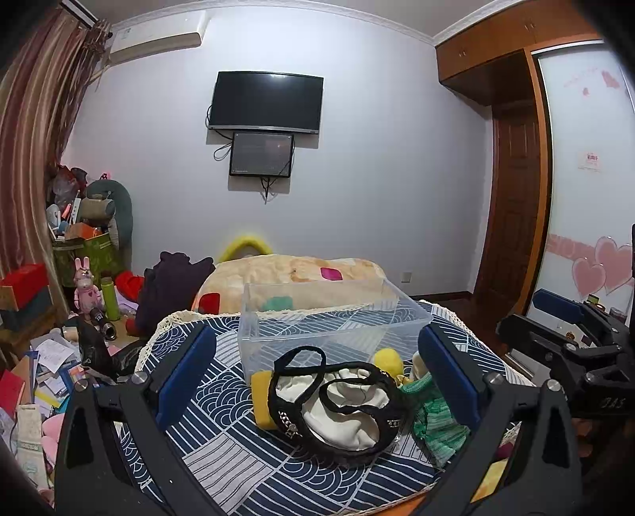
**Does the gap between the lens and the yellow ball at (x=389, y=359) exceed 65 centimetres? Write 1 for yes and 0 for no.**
0

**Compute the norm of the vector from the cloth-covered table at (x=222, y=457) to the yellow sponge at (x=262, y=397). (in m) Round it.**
0.08 metres.

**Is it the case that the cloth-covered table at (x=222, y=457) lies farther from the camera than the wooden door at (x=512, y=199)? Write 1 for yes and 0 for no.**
0

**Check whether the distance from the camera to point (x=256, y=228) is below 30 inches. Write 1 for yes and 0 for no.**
0

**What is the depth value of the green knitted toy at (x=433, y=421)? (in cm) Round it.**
17 centimetres.

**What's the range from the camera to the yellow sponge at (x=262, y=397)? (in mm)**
210 millimetres.

